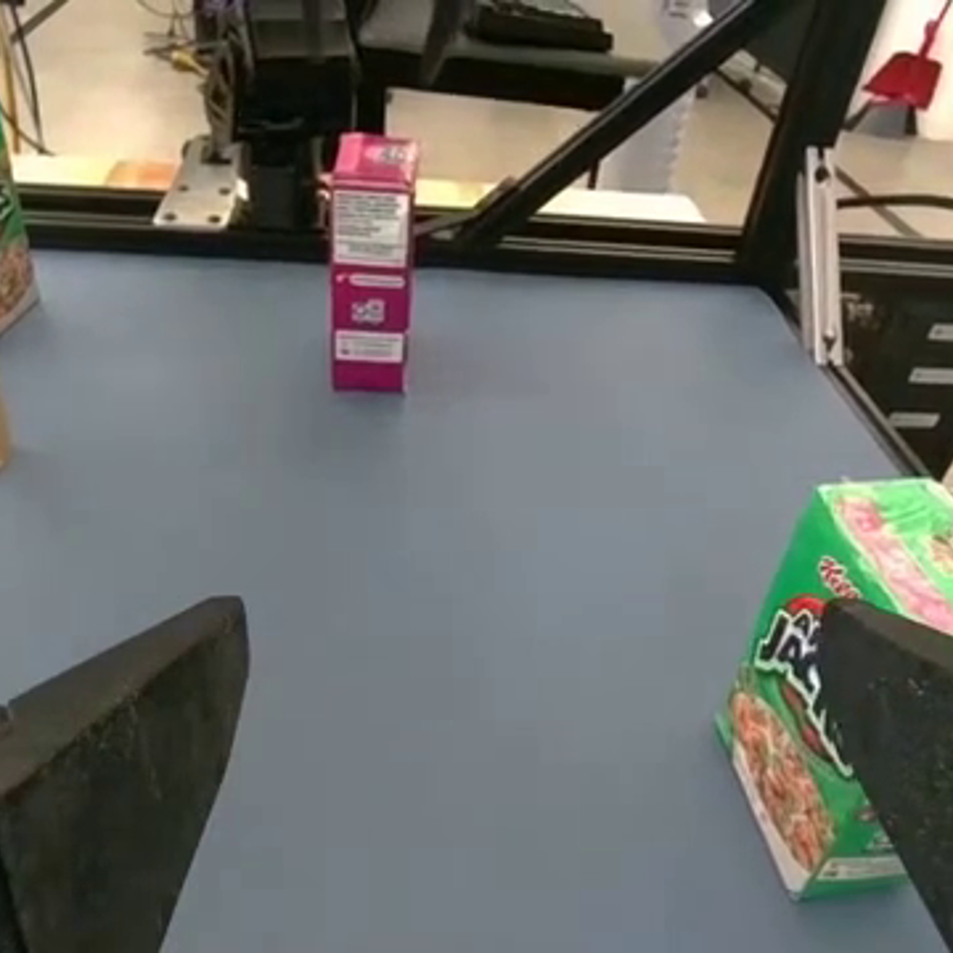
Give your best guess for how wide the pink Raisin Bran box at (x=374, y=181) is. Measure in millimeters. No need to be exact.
40 millimeters
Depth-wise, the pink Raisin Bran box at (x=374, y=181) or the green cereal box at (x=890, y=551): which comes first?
the green cereal box
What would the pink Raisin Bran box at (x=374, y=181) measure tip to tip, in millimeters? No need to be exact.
135 millimeters
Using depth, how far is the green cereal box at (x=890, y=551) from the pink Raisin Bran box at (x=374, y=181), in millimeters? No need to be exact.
294 millimeters
